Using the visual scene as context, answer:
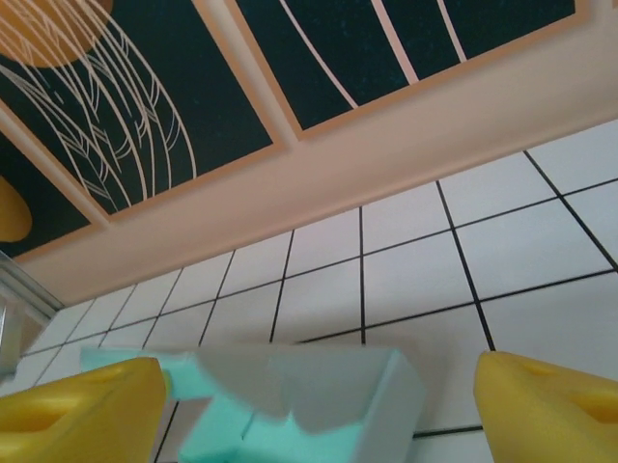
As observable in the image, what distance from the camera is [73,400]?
0.232 ft

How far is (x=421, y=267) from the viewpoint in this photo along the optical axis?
1.213 ft

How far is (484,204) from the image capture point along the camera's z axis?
15.59 inches

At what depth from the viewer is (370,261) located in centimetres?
41.0

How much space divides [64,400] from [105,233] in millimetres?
633

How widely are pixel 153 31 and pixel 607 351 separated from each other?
0.515 metres

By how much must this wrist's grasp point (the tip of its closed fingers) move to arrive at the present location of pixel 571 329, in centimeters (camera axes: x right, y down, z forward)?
(17.9, 3.0, 16.8)

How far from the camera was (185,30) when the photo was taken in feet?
1.401

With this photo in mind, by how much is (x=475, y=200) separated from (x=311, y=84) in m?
0.228

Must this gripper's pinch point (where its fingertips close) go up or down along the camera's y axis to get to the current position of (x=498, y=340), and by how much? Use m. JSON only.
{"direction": "down", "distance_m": 0.043}

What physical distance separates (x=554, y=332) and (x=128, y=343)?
48.8 cm

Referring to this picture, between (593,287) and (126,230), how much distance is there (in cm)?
61.6

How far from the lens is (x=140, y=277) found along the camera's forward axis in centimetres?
66.9

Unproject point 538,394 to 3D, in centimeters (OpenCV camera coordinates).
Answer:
(4.2, 2.9, 6.9)

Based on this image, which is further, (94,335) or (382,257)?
(94,335)

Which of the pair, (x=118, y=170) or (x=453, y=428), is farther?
(x=118, y=170)

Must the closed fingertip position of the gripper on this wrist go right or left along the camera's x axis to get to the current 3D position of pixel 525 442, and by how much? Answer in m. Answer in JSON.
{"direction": "right", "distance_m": 0.040}

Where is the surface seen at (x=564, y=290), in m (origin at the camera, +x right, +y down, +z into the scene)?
(0.192, 0.042, 0.284)

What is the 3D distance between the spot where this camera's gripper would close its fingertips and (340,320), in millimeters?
278

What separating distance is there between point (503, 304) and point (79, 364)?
540 millimetres

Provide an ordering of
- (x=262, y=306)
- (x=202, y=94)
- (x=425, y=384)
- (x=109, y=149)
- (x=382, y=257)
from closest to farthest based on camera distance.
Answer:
(x=425, y=384), (x=382, y=257), (x=262, y=306), (x=202, y=94), (x=109, y=149)

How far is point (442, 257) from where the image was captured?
0.367 meters

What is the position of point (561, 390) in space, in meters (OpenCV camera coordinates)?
(0.047, 0.029, 0.070)

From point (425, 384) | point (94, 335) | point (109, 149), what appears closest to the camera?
point (425, 384)

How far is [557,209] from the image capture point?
0.345 meters

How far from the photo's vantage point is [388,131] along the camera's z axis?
470 millimetres
